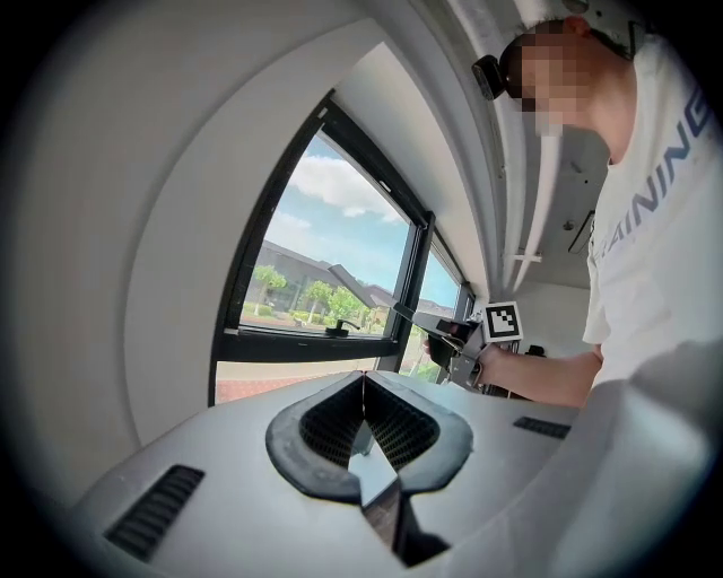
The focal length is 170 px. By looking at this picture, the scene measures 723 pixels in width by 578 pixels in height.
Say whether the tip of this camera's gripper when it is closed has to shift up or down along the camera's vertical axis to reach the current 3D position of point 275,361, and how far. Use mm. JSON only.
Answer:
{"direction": "down", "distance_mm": 176}

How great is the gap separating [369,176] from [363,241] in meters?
0.297

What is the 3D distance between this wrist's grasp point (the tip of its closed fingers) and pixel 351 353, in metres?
0.663

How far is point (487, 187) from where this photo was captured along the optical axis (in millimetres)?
914

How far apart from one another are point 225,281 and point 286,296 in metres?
0.455

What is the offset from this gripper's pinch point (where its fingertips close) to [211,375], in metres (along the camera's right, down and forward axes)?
(-0.186, 0.050, 0.042)

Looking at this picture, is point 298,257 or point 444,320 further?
point 298,257

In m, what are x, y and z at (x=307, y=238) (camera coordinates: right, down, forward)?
(-0.200, -0.185, 0.605)

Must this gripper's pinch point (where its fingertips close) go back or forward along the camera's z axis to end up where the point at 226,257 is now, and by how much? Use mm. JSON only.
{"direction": "forward", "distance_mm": 30}

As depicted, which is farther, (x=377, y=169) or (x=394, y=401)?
(x=377, y=169)

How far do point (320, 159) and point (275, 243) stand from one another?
384mm

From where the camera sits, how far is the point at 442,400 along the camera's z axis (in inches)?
2.67

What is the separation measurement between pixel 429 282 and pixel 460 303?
124.7 centimetres

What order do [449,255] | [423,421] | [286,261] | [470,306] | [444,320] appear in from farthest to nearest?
[470,306], [449,255], [286,261], [444,320], [423,421]

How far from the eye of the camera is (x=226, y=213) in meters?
0.132

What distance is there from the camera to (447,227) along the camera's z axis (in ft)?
3.833

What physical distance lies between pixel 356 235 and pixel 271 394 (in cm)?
75.7

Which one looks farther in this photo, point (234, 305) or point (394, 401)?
point (234, 305)

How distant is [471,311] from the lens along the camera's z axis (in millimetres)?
2884

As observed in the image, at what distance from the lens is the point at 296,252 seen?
1.912 ft

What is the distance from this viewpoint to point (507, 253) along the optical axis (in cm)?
151.2

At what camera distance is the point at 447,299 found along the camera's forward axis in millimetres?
1966

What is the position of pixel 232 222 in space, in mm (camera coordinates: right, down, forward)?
(-127, -64, 138)

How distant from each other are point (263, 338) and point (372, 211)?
72.7 cm

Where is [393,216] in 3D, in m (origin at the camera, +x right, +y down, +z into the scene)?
(0.184, -0.420, 0.941)

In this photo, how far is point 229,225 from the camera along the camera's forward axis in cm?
13.7

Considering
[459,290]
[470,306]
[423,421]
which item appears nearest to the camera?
[423,421]
